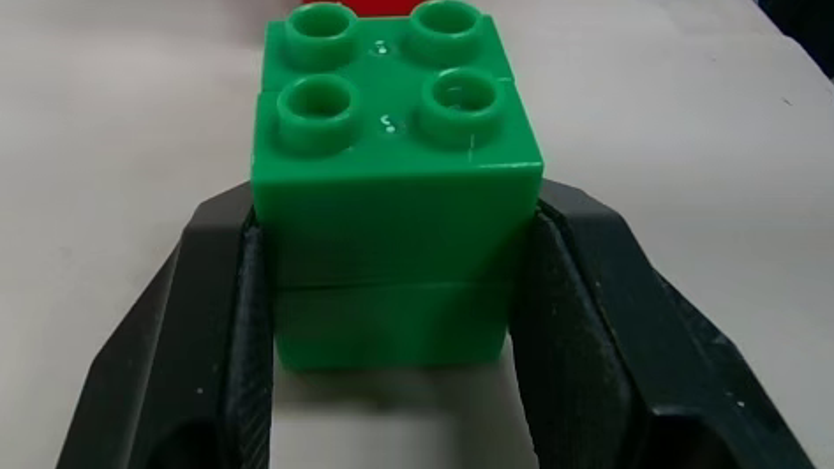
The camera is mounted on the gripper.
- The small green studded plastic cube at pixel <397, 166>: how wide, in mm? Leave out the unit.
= 33
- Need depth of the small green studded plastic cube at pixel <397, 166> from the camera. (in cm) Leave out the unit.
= 7.9
